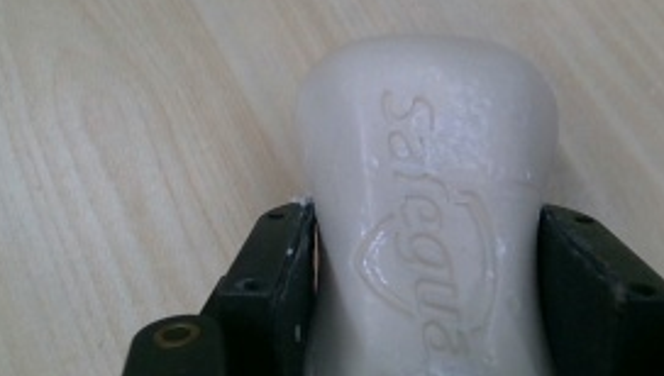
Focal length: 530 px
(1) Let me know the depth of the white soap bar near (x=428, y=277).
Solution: 0.078 m.
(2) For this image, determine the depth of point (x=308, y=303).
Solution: 0.087 m.
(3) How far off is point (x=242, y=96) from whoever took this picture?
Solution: 0.143 m.
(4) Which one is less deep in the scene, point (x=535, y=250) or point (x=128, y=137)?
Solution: Point (x=535, y=250).
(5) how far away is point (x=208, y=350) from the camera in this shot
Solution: 0.064 m.
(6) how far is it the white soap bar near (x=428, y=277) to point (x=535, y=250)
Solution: 0.021 m.
